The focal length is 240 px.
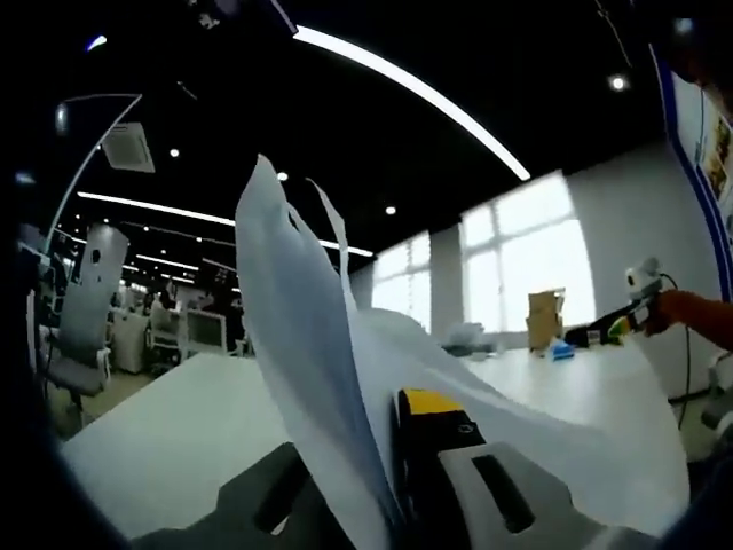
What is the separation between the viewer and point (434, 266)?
381.0 centimetres

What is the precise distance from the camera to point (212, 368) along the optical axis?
1.650 ft

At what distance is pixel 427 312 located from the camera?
3.81 meters

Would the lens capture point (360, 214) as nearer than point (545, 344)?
No

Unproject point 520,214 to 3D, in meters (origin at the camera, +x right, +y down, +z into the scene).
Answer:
(1.670, -0.771, 2.680)

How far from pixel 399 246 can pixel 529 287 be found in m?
2.81

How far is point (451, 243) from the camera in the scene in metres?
3.59

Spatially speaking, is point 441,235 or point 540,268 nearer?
point 540,268

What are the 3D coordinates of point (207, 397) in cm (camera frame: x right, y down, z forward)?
(-30.5, 20.4, 28.1)

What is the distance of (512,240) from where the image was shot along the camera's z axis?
2.75 meters

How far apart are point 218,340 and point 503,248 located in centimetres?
336.2

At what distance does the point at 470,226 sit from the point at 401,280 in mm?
1722

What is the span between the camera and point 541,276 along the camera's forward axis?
7.708 ft

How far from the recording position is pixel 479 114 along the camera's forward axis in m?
2.07

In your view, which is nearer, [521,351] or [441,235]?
[521,351]

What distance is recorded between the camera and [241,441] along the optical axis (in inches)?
6.98

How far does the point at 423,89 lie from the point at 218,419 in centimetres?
203.9
